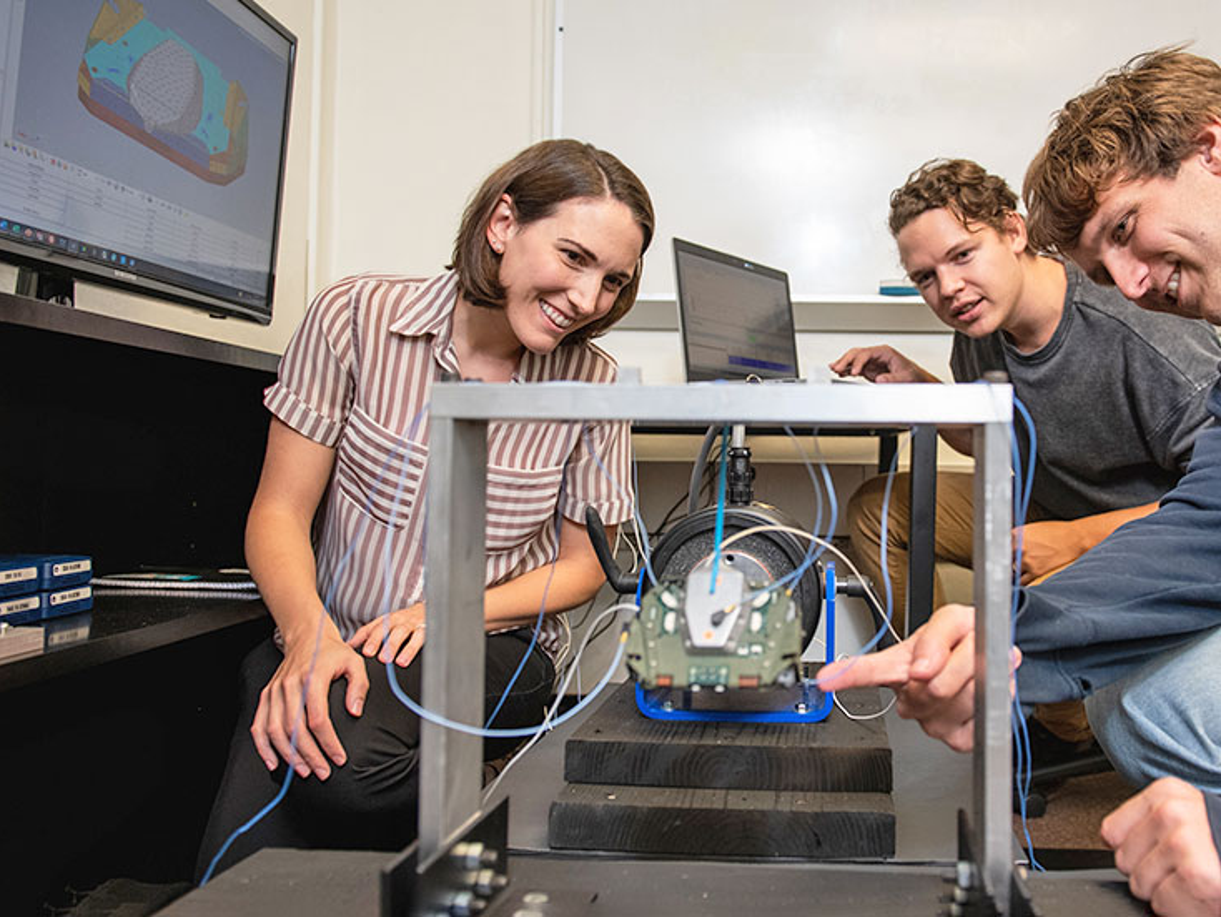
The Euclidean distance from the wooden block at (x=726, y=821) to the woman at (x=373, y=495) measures 61.1 centimetres.
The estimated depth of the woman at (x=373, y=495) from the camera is 124.6 centimetres.
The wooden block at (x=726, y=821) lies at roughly 88.0 centimetres from the camera.
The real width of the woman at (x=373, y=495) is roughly 40.9 centimetres.
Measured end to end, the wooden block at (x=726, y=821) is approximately 27.7 centimetres.
